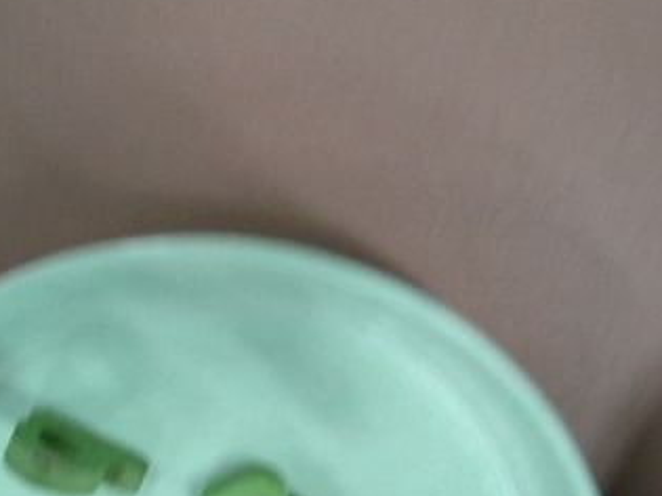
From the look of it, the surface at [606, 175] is 19.8 centimeters from the camera.
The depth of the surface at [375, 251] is 20.1 centimeters.
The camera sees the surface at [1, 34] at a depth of 19.0 centimeters.
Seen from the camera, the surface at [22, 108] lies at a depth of 19.3 centimeters.
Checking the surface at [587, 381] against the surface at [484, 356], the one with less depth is the surface at [484, 356].
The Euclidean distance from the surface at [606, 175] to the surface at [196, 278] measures 10.1 centimeters.
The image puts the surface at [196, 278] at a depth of 18.7 centimeters.
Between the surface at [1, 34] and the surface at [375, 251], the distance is 10.1 centimeters.
